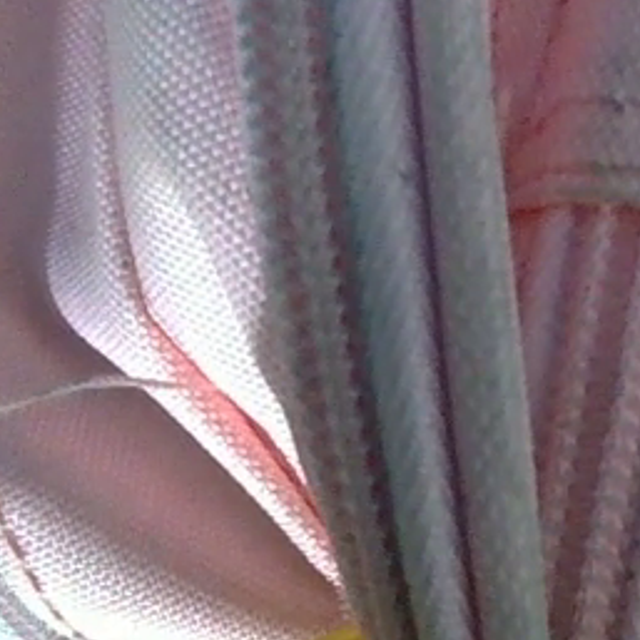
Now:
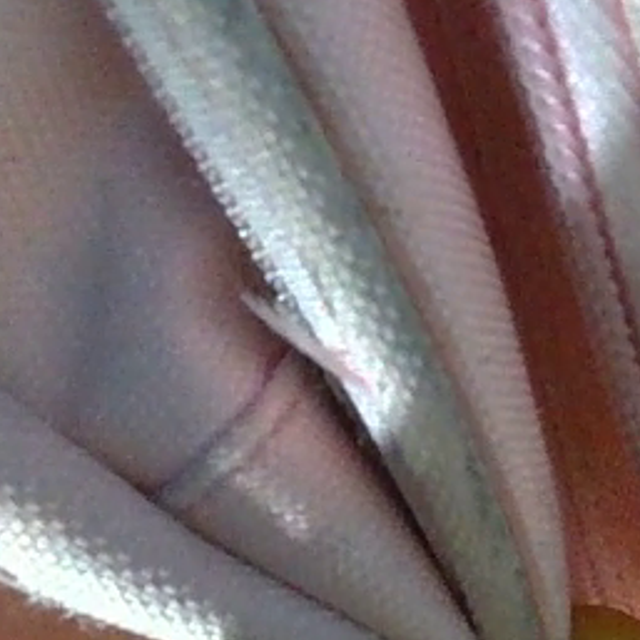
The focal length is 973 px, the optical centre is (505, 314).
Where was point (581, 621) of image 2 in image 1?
on the gripper
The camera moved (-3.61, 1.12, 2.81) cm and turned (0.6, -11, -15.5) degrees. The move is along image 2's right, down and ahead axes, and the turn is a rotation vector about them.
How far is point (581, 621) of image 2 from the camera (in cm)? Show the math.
Match in image 1: it moves with the camera, so can't triangulate
Depth by eye ≈ 8.6 cm
